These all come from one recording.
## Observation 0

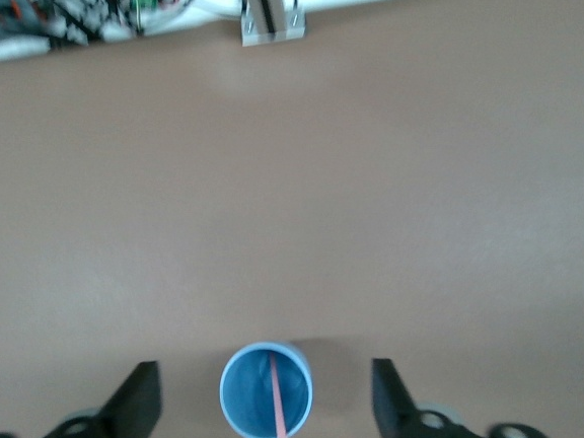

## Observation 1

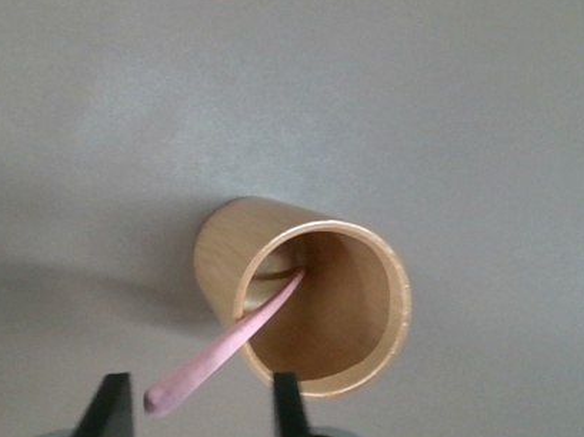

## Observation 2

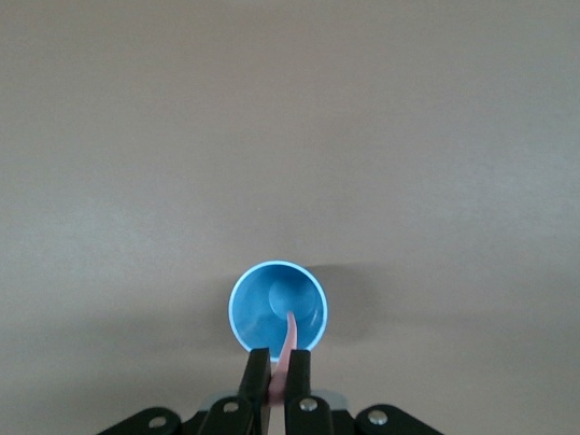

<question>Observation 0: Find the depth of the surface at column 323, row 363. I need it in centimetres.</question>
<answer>Approx. 41.6 centimetres.</answer>
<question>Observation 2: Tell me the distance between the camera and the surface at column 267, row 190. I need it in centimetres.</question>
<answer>Approx. 44.0 centimetres.</answer>
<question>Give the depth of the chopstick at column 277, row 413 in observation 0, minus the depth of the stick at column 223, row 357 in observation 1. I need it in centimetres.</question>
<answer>14.5 centimetres.</answer>
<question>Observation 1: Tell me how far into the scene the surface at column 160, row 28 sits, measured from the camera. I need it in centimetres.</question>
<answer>Approx. 32.0 centimetres.</answer>
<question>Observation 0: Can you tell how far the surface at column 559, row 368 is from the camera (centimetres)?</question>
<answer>Approx. 39.0 centimetres.</answer>
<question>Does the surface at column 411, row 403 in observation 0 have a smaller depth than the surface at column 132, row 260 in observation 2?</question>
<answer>Yes.</answer>
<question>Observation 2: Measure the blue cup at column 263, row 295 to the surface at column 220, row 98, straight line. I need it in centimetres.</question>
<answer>Approx. 21.6 centimetres.</answer>
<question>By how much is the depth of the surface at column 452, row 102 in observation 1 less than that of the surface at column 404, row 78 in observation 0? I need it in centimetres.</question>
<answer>8.1 centimetres.</answer>
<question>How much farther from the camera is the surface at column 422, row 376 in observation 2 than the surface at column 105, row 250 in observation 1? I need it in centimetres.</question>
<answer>8.2 centimetres.</answer>
